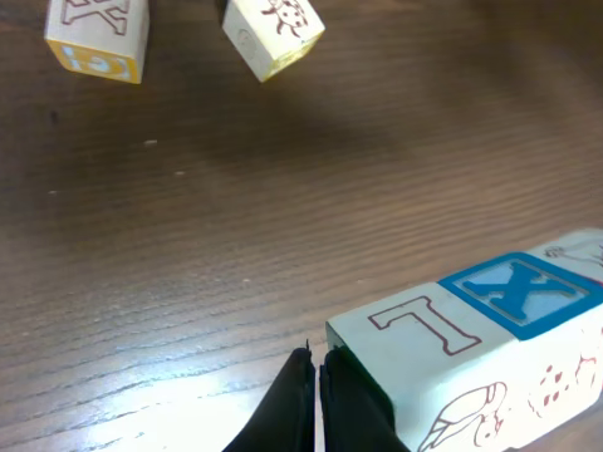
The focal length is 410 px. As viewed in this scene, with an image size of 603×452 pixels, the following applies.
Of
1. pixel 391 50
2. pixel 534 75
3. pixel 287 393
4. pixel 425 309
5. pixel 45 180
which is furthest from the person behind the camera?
pixel 534 75

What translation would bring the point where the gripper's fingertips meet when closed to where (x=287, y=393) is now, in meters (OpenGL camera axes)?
(-0.006, 0.005, 0.024)

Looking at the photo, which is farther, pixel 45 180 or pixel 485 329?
pixel 45 180

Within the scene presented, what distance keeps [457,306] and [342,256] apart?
0.117m

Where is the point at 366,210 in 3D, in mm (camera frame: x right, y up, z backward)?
(34, 8, -214)

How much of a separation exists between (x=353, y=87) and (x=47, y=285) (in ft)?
0.553

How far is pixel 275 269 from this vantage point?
19.9 cm

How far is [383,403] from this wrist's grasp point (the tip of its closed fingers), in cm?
2.4

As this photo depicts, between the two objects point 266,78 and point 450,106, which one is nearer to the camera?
point 266,78

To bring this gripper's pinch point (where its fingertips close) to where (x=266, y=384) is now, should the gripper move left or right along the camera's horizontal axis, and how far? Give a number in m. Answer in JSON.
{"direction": "left", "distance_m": 0.020}

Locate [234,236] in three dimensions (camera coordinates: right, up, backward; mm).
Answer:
(-31, -5, -193)

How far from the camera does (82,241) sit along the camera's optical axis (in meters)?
0.174

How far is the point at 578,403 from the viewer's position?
0.307 ft

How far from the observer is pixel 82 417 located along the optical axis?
0.567 ft

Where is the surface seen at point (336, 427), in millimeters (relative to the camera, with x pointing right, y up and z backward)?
(5, -30, -61)

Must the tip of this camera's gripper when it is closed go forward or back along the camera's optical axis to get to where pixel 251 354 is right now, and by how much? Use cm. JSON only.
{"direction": "forward", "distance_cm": 9.9}

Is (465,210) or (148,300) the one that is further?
(465,210)

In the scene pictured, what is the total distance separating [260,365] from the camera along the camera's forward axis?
0.196 metres

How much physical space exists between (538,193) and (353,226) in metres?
0.131

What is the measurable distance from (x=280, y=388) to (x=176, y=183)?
13.3 centimetres

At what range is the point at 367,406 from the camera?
6.6cm

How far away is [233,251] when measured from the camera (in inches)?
7.58

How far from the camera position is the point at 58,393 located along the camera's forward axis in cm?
17.0

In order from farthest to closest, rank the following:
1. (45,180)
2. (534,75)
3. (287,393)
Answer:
(534,75) → (45,180) → (287,393)

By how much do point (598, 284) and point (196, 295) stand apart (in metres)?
0.152

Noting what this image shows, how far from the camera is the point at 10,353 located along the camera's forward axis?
6.53 inches

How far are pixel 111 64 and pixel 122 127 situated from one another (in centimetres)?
2.7
